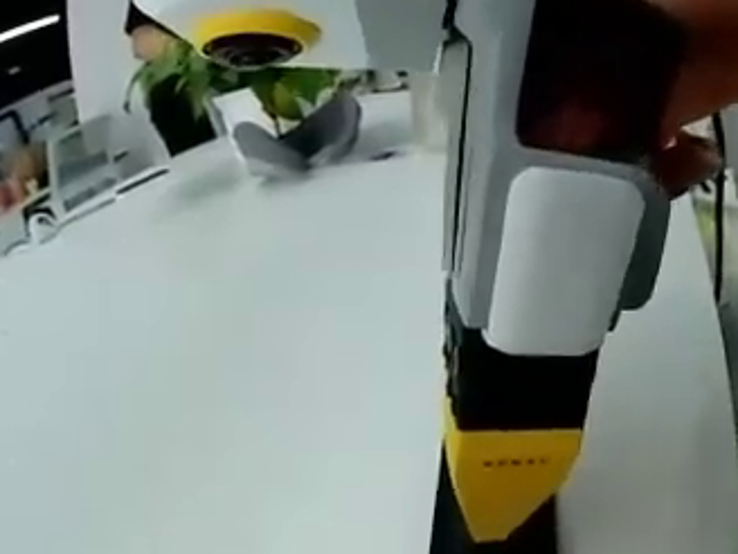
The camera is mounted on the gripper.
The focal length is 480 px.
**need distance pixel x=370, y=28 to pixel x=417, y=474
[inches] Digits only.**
5.6

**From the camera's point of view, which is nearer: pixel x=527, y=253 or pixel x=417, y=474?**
pixel x=527, y=253

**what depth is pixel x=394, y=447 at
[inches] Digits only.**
6.9

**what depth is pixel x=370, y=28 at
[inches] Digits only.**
3.5

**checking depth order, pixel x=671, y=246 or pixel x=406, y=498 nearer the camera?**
pixel x=406, y=498

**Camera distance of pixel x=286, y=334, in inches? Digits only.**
10.4

